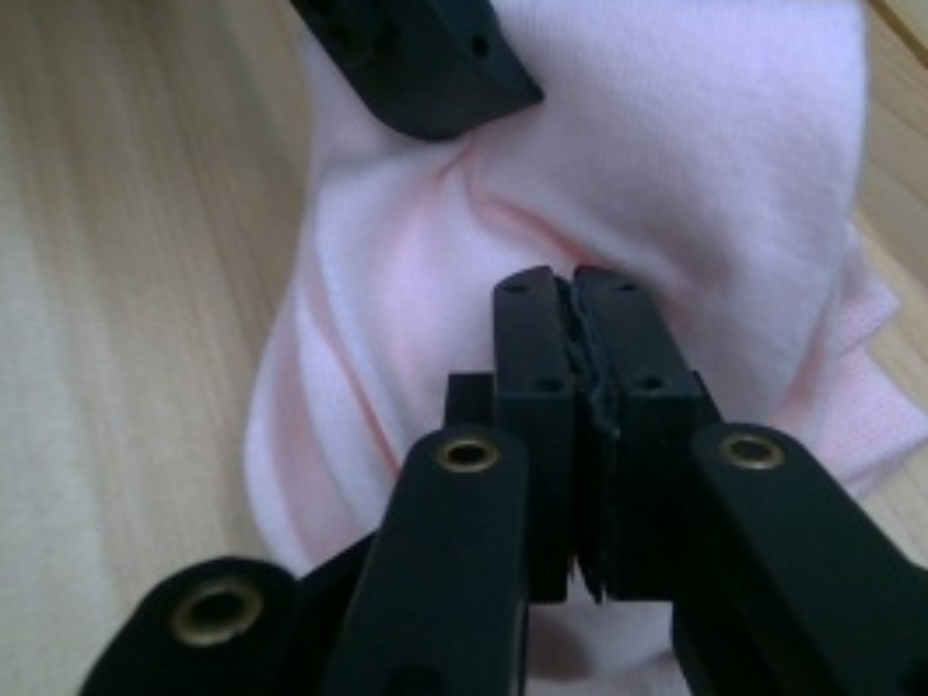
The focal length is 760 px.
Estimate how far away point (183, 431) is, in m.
0.12
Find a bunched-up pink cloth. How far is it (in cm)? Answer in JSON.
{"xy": [674, 176], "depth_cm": 8.6}
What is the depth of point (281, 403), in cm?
10.5
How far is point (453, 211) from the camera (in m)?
0.10
